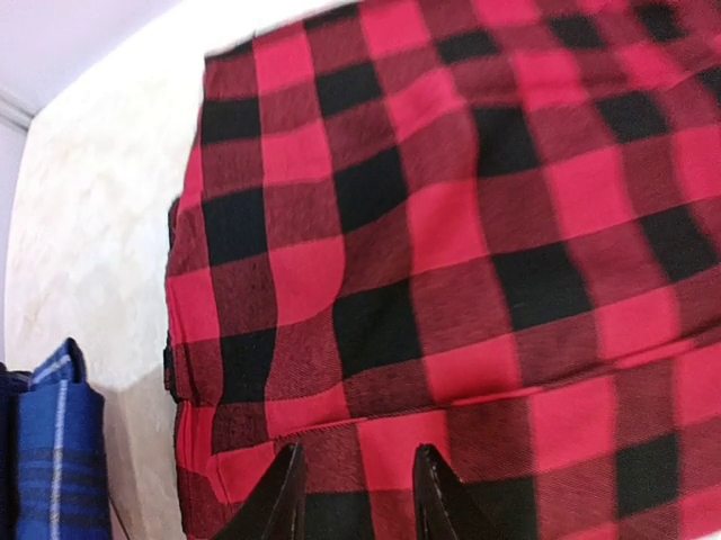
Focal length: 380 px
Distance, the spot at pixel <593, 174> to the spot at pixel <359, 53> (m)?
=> 0.160 m.
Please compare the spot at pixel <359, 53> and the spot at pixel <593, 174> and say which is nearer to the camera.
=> The spot at pixel <593, 174>.
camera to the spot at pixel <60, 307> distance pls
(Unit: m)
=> 0.256 m.
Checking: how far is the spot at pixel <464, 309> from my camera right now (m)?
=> 0.166 m.
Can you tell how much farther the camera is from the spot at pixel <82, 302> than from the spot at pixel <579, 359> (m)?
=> 0.100 m.
